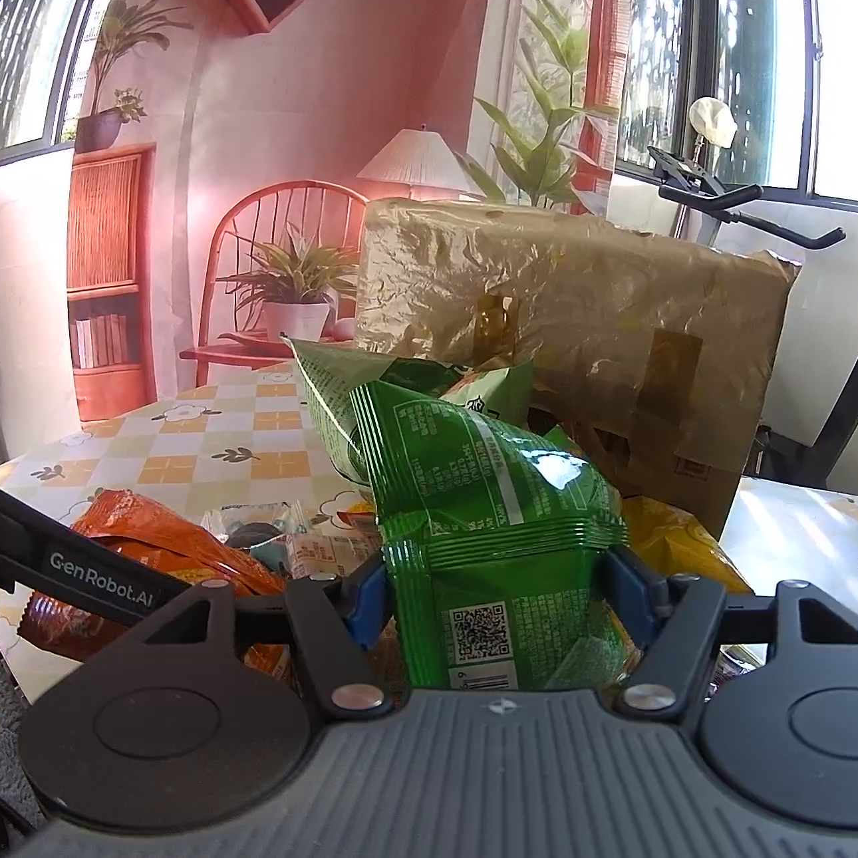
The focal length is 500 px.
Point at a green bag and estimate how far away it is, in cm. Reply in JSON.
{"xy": [499, 526], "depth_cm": 11.6}
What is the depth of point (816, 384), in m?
1.153
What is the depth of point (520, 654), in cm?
10.9
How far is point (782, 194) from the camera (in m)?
1.267
